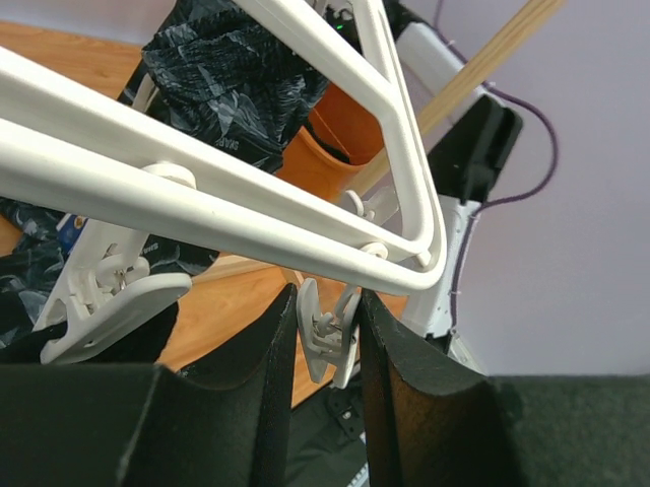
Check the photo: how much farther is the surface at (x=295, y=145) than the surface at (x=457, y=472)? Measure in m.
Roughly 0.568 meters
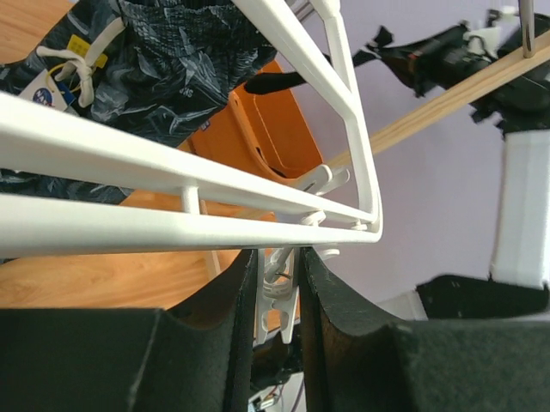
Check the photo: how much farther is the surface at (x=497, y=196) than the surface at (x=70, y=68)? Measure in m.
Roughly 0.364 meters
